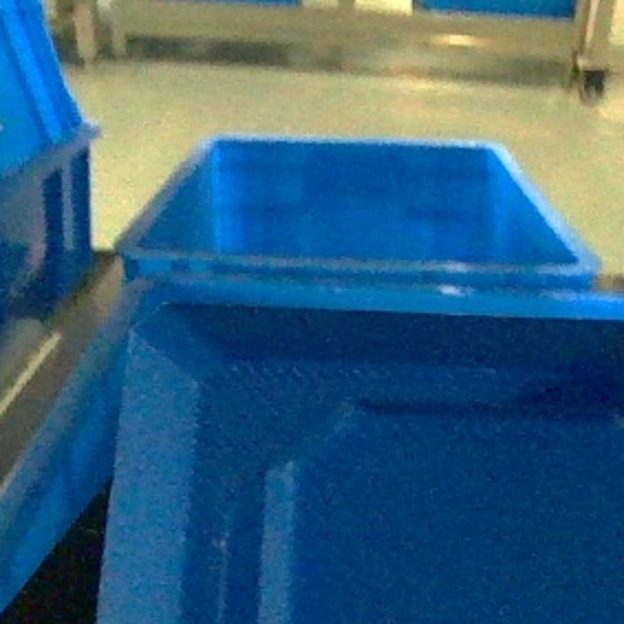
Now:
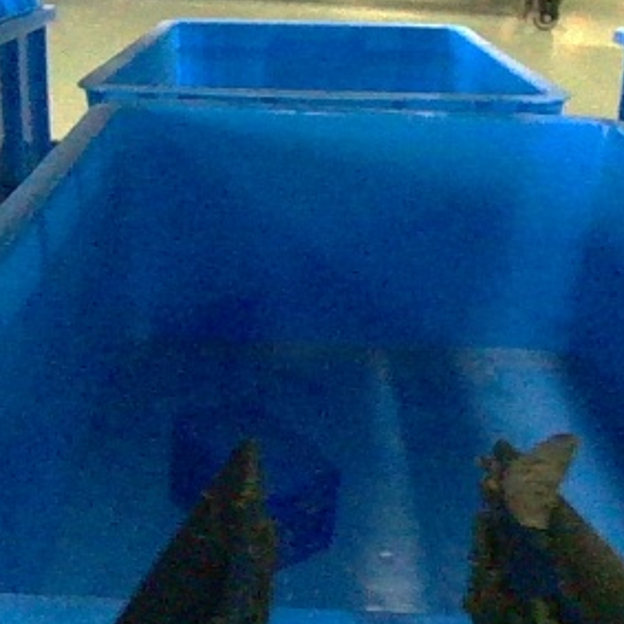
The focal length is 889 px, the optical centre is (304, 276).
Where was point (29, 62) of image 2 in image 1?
[73, 180]
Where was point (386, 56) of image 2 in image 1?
[424, 174]
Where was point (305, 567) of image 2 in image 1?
out of view
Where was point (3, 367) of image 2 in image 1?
out of view
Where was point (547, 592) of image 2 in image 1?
on the gripper
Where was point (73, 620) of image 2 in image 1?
out of view
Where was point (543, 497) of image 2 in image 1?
on the gripper
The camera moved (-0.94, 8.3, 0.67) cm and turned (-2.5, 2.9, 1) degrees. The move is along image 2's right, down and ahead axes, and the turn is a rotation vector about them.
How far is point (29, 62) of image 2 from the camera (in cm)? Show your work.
In image 1: (73, 180)
Lens distortion: small
Corrected for the turn = (73, 180) rotated by (2.5, -2.9, -1) degrees = (21, 143)
Parallax in y = 143 - 62 = 81 px
Pixels from centre = 143 - 276 = -133 px
Depth = (focal length * move down - pixels from centre * move ahead) / parallax = (889 * 8.3 - (-133) * 0.67) / 81 = (7378.7 - (-89.11)) / 81 = 7467.81 / 81 = 92.2 cm
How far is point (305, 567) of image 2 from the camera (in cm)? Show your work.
In image 1: out of view, so can't triangulate
Depth by eye ≈ 40.1 cm
